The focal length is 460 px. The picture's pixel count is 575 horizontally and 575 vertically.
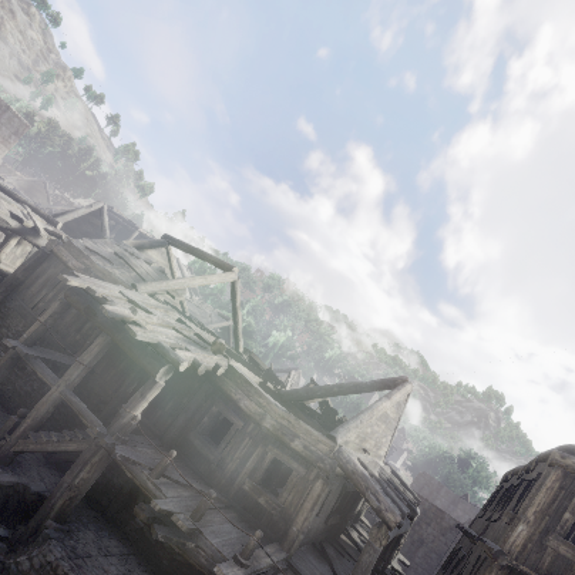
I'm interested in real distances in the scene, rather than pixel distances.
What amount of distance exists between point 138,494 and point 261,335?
44.9 meters

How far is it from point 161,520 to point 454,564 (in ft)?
33.3

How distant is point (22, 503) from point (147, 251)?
12.8m

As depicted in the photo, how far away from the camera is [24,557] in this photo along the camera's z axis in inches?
407

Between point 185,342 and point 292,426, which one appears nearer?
point 292,426

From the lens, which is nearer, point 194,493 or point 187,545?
point 187,545

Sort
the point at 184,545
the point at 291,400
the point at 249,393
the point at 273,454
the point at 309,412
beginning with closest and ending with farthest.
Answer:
the point at 184,545 → the point at 273,454 → the point at 249,393 → the point at 291,400 → the point at 309,412

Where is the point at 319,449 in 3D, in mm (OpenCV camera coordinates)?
(912, 4529, 12181)

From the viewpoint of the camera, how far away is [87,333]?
16713mm

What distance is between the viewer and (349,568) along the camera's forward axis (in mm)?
13663

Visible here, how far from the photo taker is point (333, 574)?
40.6 feet

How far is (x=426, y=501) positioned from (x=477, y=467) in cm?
4741

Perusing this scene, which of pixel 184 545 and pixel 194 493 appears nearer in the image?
pixel 184 545

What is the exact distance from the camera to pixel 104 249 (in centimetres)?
1973

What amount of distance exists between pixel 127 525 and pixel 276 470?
15.5 ft

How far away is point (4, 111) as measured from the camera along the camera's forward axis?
42.0 m

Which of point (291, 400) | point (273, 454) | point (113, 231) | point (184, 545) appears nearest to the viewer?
point (184, 545)

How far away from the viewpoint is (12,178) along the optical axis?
204 feet

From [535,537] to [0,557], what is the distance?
40.2 feet

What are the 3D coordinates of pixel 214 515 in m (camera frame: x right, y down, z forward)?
(-1.82, 5.79, 11.10)

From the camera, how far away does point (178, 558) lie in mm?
12110

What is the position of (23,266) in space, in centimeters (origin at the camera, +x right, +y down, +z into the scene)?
(-1010, -63, 1884)

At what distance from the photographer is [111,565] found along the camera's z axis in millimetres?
11153
